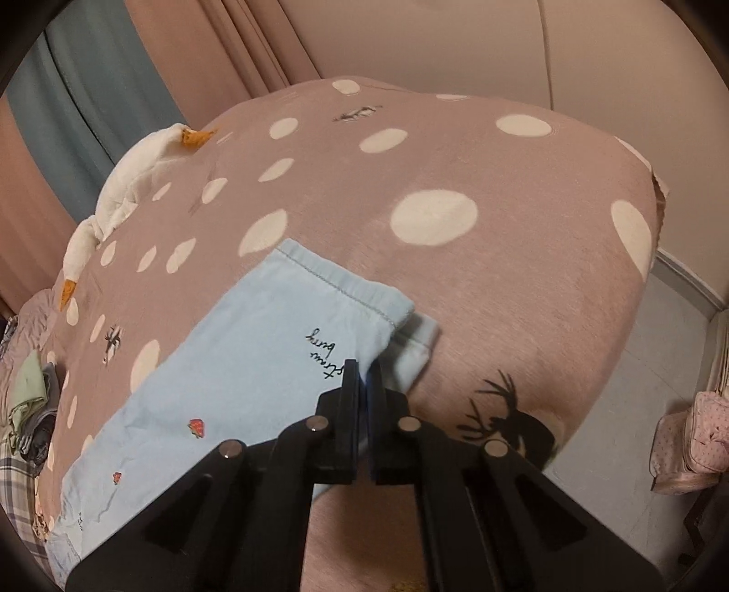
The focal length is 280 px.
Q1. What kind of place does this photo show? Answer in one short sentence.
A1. It shows a bedroom with a bed next to a curtain.

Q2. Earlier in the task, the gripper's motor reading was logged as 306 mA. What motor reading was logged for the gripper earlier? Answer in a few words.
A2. 306 mA

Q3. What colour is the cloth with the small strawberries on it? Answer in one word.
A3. Blue

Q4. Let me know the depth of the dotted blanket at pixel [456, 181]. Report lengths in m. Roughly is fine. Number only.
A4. 0.21

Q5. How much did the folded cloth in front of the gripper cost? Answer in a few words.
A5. Can't tell from the photo.

